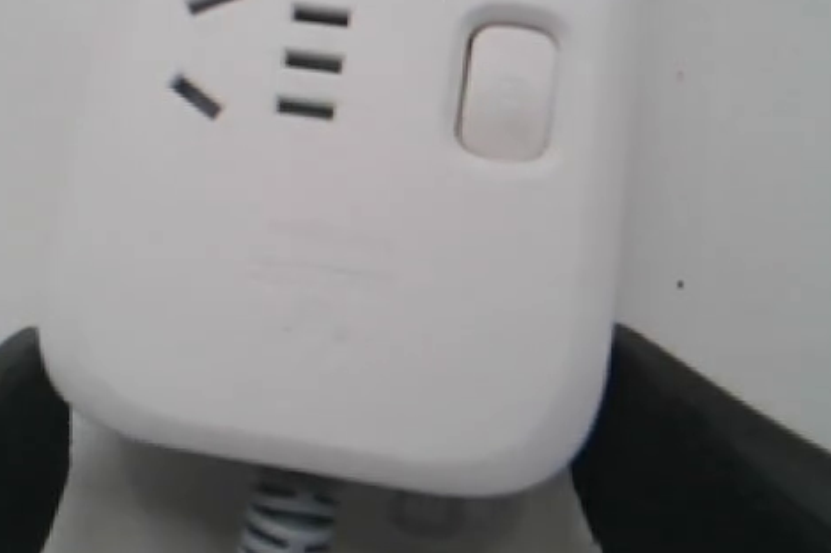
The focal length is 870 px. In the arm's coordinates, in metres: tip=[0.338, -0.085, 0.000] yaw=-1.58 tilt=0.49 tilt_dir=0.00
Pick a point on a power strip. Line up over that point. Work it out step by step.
Power strip: at (337, 247)
Going straight down, the gripper lands at: (328, 423)
Gap right in the image ~ 0.002 m
Gap up in the image ~ 0.022 m
Image right, in the arm's axes = (cos(yaw), sin(yaw)) = (cos(-1.58), sin(-1.58)) = (-0.009, -1.000)
Image up, in the arm's axes = (-sin(yaw), cos(yaw)) = (1.000, -0.009)
Move = gap right * image right + gap up * image up = 0.002 * (-0.009, -1.000) + 0.022 * (1.000, -0.009) = (0.022, -0.002) m
New position = tip + move = (0.338, -0.085) + (0.022, -0.002) = (0.360, -0.087) m
Distance to move = sqrt(0.022**2 + (-0.002)**2) = 0.022 m
Lined up already (within 0.02 m)? 0.022 >= 0.02, so no
